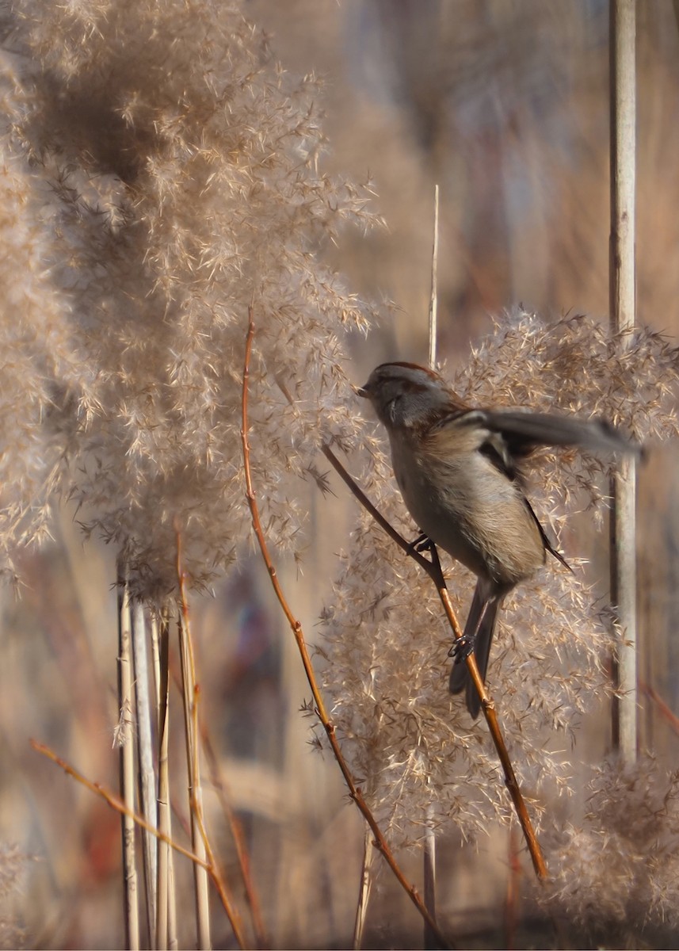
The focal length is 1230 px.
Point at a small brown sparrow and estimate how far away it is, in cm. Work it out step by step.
Position in the image: (474, 486)
Endpoints: (437, 375), (478, 714)
Size in the image = √((478 − 437)² + (714 − 375)²) = 341 px
Real size ≈ 13.7 cm
Depth = focal length × real size / size in the image = 1230 × 13.7 / 341 = 49.4 cm
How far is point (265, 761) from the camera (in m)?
0.740
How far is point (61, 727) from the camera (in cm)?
71.4
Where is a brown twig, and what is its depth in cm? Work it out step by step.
Position in the image: (471, 662)
Endpoints: (326, 445), (543, 875)
Size in the image = √((543 − 326)² + (875 − 445)²) = 482 px
Real size ≈ 18.1 cm
Depth = focal length × real size / size in the image = 1230 × 18.1 / 482 = 46.2 cm
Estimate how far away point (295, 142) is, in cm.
50.3
